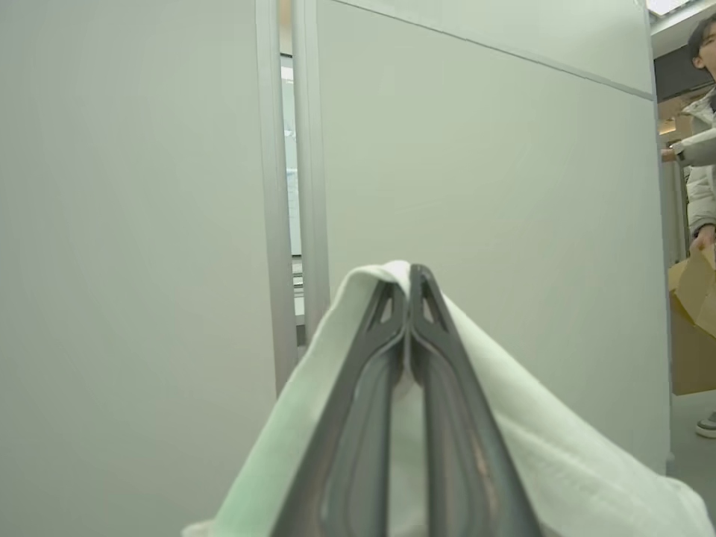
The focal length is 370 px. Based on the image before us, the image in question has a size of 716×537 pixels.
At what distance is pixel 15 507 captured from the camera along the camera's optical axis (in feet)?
1.325

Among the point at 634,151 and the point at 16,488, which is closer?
the point at 16,488

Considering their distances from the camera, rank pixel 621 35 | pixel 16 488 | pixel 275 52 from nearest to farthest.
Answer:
1. pixel 16 488
2. pixel 275 52
3. pixel 621 35

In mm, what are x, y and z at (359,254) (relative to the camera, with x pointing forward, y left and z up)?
(579, -4, 22)

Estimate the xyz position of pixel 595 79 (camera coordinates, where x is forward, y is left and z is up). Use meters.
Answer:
(0.794, -0.571, 0.457)

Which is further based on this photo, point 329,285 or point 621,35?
point 621,35

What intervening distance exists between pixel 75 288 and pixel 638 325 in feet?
3.834

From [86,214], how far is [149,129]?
0.421ft

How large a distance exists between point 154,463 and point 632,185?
1143mm

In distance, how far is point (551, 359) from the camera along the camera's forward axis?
748 millimetres

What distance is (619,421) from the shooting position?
83.7 centimetres

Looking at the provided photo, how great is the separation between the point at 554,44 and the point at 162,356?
0.943 metres

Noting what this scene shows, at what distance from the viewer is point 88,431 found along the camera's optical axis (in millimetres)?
436

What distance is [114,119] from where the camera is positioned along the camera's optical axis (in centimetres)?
45.8

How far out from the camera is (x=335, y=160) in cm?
56.0

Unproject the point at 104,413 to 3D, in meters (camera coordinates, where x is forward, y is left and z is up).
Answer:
(0.443, 0.294, -0.169)

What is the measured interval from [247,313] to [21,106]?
352mm

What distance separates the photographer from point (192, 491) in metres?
0.474

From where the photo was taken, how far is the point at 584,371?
0.791 metres

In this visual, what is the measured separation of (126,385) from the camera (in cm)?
45.4

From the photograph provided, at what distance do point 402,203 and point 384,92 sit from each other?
0.606ft

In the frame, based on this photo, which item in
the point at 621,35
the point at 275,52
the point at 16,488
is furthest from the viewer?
the point at 621,35

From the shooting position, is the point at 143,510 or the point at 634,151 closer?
the point at 143,510
